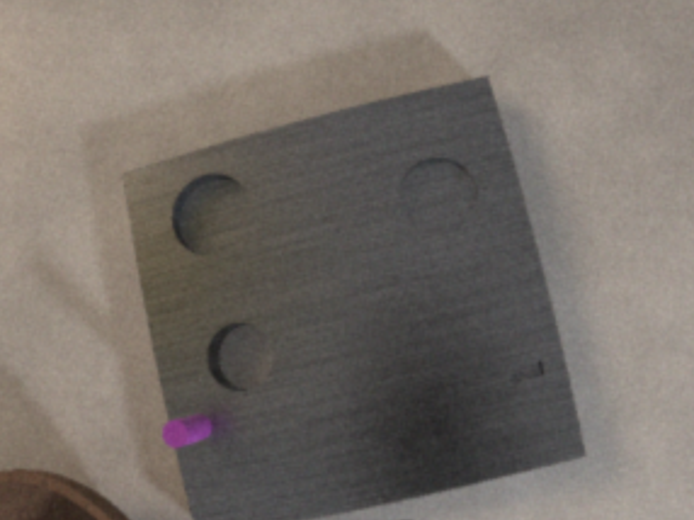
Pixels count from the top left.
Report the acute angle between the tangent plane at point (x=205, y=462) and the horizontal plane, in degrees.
Roughly 0 degrees.
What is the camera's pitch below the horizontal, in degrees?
Roughly 79 degrees.
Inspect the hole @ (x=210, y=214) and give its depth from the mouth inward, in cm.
Roughly 0.8 centimetres.
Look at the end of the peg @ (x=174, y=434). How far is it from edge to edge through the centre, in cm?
Roughly 0.8 centimetres.
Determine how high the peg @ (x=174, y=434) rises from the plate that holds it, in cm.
Roughly 2.3 centimetres.
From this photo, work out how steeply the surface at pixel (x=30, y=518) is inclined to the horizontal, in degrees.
Roughly 39 degrees.
